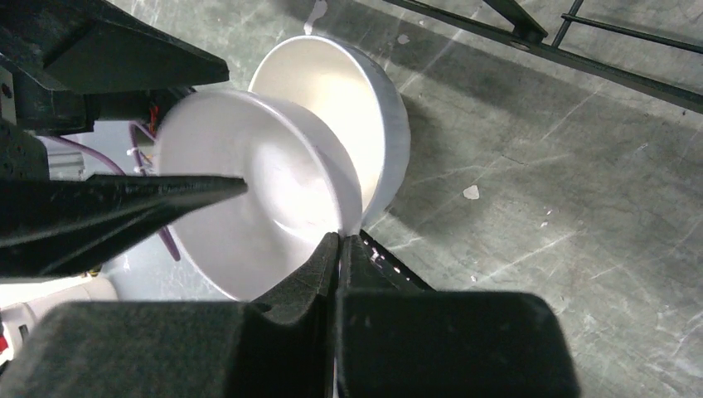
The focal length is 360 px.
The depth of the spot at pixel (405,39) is 22.8 centimetres.
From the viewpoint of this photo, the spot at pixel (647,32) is 15.6 centimetres away.
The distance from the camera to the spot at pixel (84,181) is 11.1 centimetres.
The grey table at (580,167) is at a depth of 18.1 centimetres.
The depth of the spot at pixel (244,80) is 33.7 centimetres.
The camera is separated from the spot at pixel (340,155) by 15.0 centimetres.
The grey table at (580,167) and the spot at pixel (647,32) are 6.4 centimetres apart.
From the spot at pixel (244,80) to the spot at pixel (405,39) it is 17.5 centimetres.
